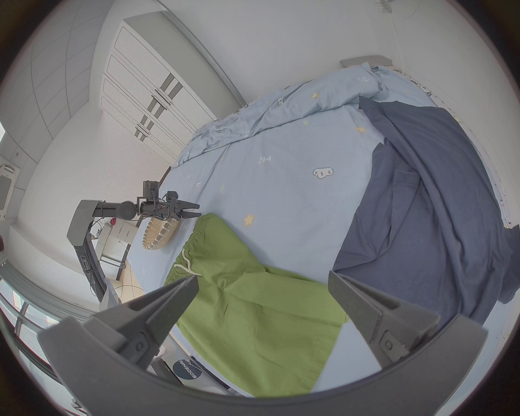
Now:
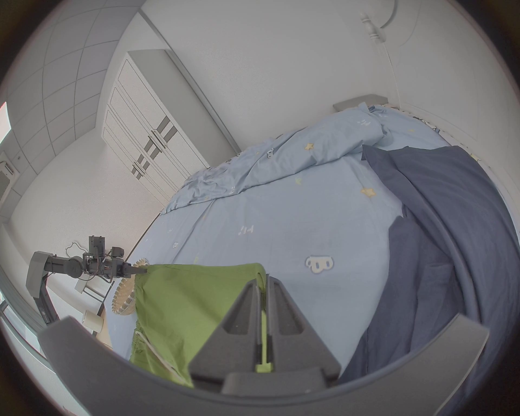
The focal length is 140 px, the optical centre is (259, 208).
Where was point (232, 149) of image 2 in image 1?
[238, 103]
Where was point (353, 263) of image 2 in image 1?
[347, 171]
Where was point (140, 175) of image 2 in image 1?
[144, 136]
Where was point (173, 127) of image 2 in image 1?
[178, 83]
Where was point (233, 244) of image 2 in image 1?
[255, 170]
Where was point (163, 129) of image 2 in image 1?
[167, 87]
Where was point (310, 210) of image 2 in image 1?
[315, 141]
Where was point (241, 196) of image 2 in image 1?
[256, 137]
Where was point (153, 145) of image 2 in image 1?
[158, 103]
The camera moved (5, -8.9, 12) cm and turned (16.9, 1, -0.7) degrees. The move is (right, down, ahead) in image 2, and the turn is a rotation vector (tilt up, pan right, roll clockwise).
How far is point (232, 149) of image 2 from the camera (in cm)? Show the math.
Same point in image 1: (238, 103)
Lens distortion: too large to triangulate
Depth by eye ≈ 162.4 cm
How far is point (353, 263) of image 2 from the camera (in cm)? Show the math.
Same point in image 1: (347, 171)
Lens distortion: too large to triangulate
Depth by eye ≈ 20.2 cm
